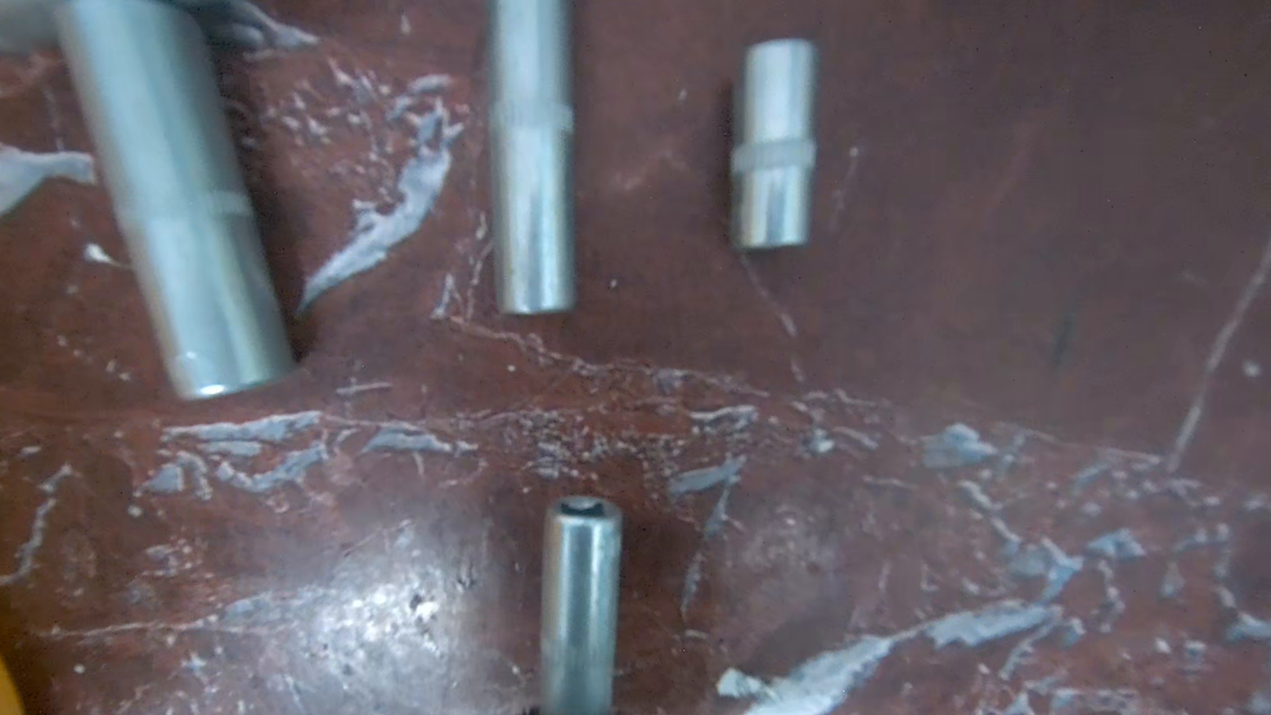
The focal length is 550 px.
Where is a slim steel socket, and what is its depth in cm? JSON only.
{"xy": [581, 617], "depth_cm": 8.5}
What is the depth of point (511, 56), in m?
0.07
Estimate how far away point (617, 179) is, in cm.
8.5
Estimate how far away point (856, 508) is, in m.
0.10
